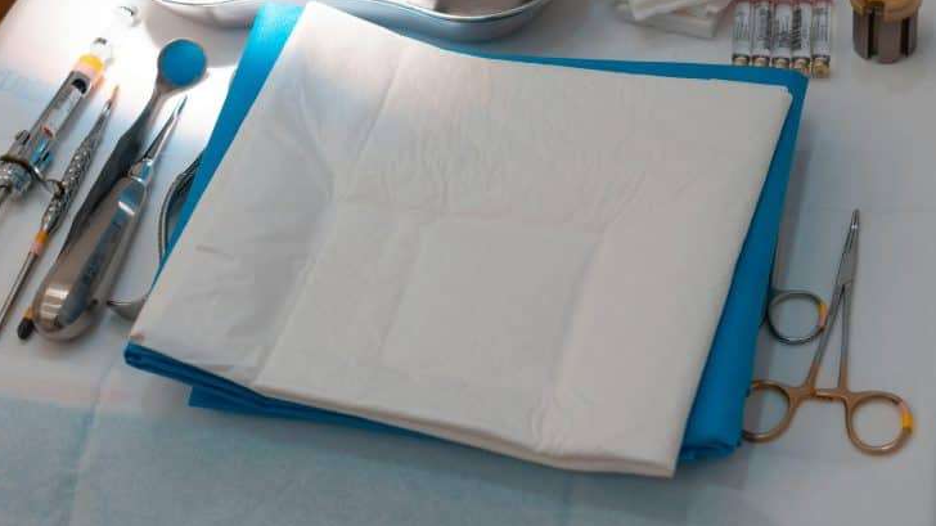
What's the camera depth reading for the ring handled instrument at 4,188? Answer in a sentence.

The camera sees the ring handled instrument at 4,188 at a depth of 94.8 centimeters.

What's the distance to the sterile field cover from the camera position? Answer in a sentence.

The sterile field cover is at a depth of 86.3 centimeters.

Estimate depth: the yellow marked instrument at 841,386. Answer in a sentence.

The yellow marked instrument at 841,386 sits 83.9 centimeters from the camera.

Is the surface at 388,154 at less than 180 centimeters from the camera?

yep

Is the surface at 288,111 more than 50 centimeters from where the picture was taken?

yep

